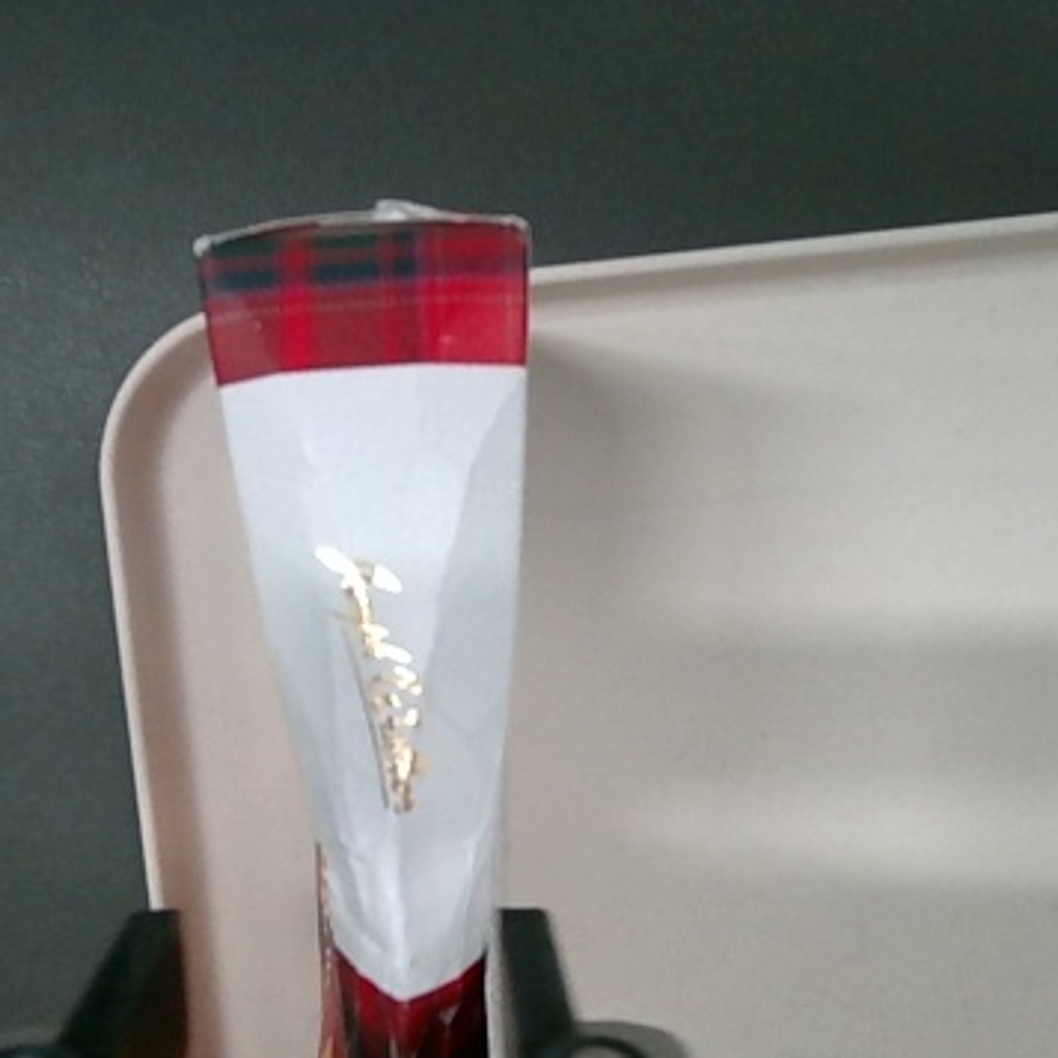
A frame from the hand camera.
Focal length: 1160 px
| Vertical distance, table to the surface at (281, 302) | 10 centimetres |
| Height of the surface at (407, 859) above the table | 11 centimetres |
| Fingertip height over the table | 8 centimetres |
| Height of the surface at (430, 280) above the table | 10 centimetres |
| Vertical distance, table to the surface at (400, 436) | 11 centimetres |
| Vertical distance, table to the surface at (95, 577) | 0 centimetres |
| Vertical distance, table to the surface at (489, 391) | 10 centimetres |
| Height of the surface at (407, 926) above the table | 11 centimetres |
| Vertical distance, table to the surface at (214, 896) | 0 centimetres |
